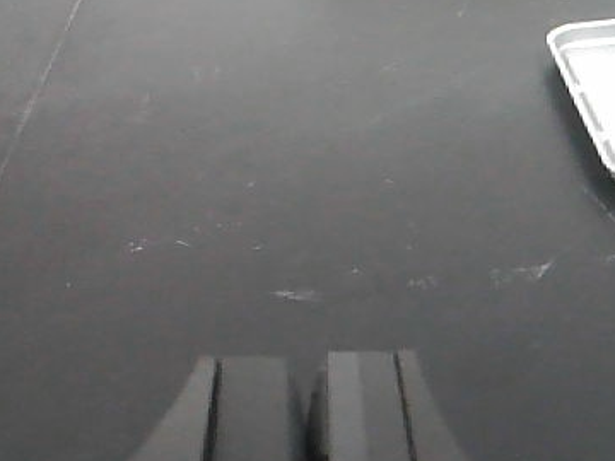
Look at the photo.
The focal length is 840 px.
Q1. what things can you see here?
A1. a dark scuffed surface, the gripper's two grey fingers and part of a white tray-like object.

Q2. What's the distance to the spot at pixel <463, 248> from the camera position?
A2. 33.3 centimeters

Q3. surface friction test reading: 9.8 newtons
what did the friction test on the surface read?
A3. 9.8 newtons

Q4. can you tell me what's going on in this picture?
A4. a gripper with its grey fingers pointing forward is over a dark, scratched surface, with the edge of something white and tray-like poking in at the upper right.

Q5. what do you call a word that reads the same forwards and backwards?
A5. a palindrome

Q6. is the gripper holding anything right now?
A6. no, nothing

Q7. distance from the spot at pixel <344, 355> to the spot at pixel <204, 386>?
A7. 1.9 centimeters

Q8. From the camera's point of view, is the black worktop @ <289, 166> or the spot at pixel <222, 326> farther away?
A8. The black worktop @ <289, 166>

